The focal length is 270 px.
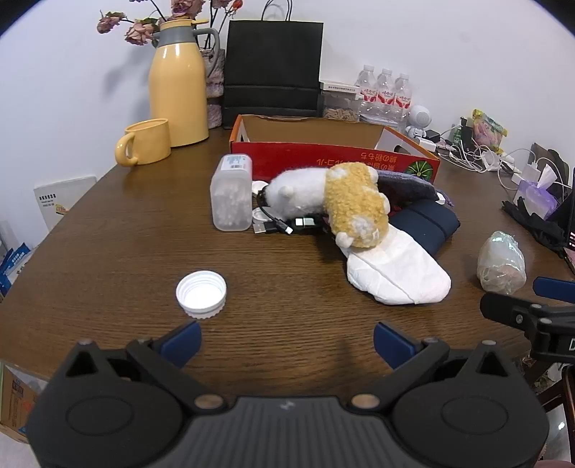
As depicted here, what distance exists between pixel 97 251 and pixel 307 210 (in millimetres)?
244

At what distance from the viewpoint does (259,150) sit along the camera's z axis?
1.097 feet

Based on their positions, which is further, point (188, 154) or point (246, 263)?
point (188, 154)

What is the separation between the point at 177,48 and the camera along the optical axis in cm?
40.0

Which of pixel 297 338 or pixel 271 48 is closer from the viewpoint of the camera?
pixel 297 338

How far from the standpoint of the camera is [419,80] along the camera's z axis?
669 millimetres

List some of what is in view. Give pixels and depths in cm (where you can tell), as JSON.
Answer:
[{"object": "yellow thermos", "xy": [178, 83], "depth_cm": 44.2}, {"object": "white bottle cap", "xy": [201, 293], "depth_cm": 20.1}, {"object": "white folded cloth", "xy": [399, 272], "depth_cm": 22.9}, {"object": "red cardboard box", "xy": [334, 160]}, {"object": "navy pouch", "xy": [428, 225], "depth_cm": 27.9}, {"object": "black cable", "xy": [279, 224]}]

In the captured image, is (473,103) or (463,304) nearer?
(463,304)

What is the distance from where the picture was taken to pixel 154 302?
0.684 ft

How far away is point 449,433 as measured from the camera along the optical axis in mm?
41

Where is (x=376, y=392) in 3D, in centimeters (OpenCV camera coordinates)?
(2.4, 3.6, 6.3)

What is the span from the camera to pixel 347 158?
0.352m

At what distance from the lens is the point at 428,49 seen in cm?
58.8

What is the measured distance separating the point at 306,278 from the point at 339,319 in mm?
51

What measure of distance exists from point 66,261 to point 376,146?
629 millimetres

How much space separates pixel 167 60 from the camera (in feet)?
1.330

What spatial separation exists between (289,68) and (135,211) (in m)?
0.546

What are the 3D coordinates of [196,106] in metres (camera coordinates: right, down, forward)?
(-0.206, -0.342, 0.502)
